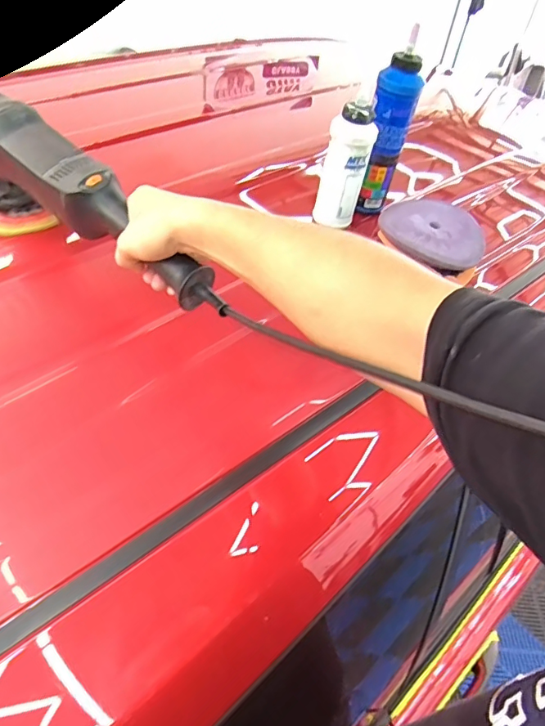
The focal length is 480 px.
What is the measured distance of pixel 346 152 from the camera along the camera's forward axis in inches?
25.35

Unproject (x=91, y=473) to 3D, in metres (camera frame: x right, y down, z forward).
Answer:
(-0.267, 0.163, 0.713)

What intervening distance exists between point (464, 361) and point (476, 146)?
226.2cm

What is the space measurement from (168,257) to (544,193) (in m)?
1.916

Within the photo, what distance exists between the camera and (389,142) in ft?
2.238

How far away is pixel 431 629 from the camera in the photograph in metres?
0.721

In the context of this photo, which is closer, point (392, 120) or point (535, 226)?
point (392, 120)

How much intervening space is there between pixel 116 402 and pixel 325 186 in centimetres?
44.0

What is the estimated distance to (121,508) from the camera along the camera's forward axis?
28.76 inches

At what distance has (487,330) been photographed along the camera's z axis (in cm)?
26.4

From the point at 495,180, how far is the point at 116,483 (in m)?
1.716

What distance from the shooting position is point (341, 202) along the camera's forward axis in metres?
0.696

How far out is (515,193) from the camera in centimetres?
207.2

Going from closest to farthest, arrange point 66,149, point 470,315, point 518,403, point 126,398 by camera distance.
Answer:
point 518,403
point 470,315
point 66,149
point 126,398

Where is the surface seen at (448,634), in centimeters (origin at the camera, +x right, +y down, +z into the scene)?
(26.1, 40.2, 71.7)

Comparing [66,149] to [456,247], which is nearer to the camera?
[66,149]

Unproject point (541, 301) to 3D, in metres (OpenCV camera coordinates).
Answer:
(1.240, -0.285, 2.232)

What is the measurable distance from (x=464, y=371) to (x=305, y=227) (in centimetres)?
16.4

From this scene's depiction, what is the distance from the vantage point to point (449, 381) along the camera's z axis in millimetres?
271

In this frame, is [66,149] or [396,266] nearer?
[396,266]

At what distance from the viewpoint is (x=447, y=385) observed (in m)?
0.273

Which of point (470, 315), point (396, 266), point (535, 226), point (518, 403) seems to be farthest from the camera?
point (535, 226)

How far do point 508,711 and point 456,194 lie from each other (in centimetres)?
244.9
